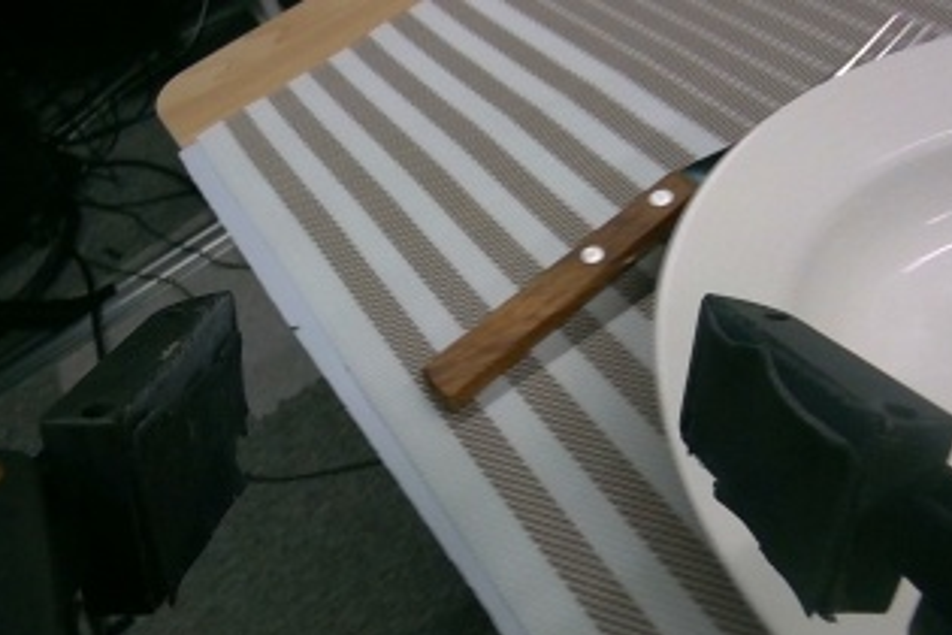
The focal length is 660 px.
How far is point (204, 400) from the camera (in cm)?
8.9
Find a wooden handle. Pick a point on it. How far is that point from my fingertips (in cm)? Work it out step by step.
Where the fingertips would meet: pixel (452, 334), depth ≈ 10.8 cm
Wooden handle: pixel (497, 343), depth ≈ 19.1 cm
Ahead = object depth - fingertip depth = 19.1 - 10.8 = 8.3 cm
Right of the fingertips ≈ 1.7 cm
Down from the fingertips ≈ -0.1 cm
Distance = √(ahead² + right² + down²) = √(8.3² + 1.7² + (-0.1)²) = 8.5 cm
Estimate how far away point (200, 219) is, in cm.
129.4
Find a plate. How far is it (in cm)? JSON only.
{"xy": [874, 219], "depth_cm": 17.5}
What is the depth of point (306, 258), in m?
0.241
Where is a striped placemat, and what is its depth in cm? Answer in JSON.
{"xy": [406, 179], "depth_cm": 25.1}
